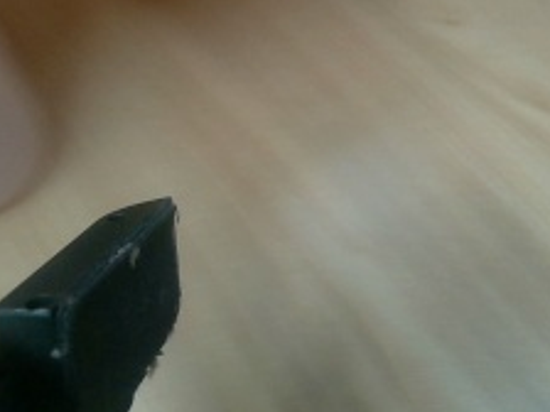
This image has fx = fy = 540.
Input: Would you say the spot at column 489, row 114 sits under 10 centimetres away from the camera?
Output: No.
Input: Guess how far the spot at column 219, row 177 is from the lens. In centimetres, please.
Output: ~17.4 centimetres.
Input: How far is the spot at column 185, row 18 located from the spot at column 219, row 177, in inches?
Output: ~2.6 inches.
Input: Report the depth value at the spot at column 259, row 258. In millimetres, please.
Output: ~163 millimetres.
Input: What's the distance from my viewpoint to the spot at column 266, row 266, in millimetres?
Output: ~162 millimetres.
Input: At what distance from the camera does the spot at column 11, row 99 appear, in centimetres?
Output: ~18.4 centimetres.
